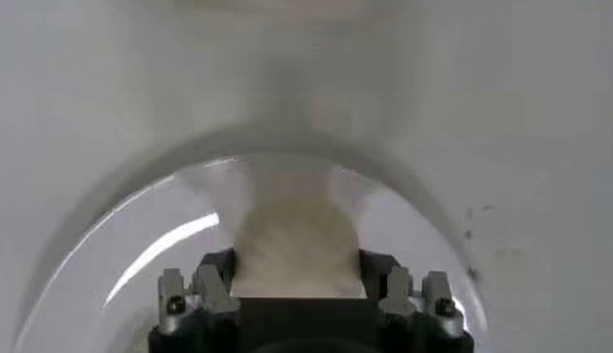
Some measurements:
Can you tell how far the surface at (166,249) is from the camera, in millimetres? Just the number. 292
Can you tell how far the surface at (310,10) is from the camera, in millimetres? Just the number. 322
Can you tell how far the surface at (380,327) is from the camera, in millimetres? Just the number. 155
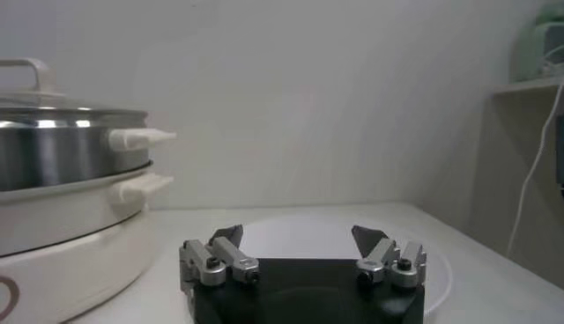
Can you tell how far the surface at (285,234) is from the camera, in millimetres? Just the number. 515
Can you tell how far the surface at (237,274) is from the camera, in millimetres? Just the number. 143
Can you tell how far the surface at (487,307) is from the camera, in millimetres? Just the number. 328
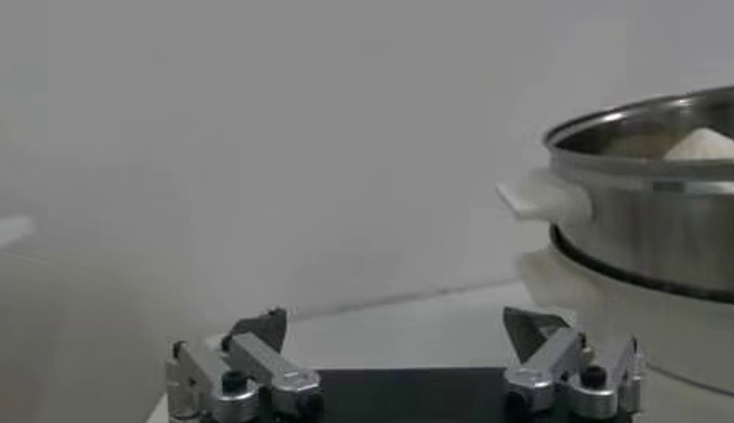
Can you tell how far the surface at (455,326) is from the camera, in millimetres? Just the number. 611
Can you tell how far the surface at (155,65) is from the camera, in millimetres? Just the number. 620
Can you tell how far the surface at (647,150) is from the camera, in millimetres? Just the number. 447
